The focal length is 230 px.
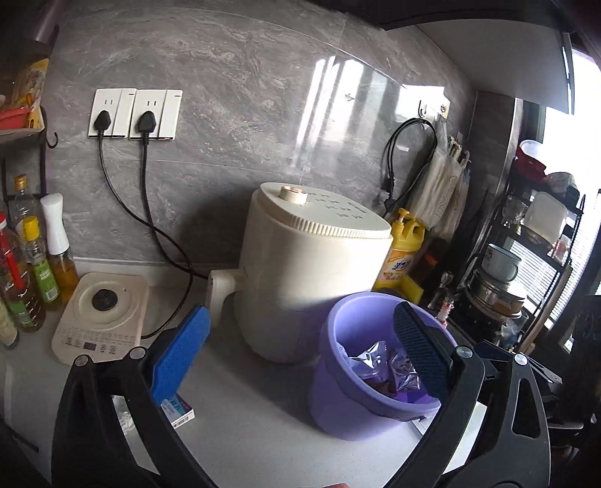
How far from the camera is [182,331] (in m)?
0.080

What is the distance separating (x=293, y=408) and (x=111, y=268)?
0.437m

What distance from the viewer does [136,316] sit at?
0.307m

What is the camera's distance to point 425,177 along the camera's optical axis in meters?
0.549

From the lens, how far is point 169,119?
0.981 feet

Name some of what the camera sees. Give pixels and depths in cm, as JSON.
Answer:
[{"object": "white pot-shaped appliance", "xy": [315, 270], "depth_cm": 27.1}, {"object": "small box", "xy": [180, 411], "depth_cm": 20.4}, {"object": "desk", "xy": [255, 420], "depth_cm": 24.6}]

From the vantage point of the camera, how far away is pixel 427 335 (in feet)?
0.251

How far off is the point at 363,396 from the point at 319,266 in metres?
0.153

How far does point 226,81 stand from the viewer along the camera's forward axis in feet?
1.033

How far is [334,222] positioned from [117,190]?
38.4 centimetres

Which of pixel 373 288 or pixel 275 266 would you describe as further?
pixel 373 288

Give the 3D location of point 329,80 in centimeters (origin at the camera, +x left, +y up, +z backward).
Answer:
(-5.9, 32.0, -37.9)

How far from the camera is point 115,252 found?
14.36 inches

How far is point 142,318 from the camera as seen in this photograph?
31.4 centimetres

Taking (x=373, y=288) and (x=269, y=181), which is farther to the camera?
(x=373, y=288)

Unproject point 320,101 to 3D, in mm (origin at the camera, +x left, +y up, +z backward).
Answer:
(-41, 276, -397)

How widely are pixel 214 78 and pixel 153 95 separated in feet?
0.356

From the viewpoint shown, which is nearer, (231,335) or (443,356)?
(443,356)
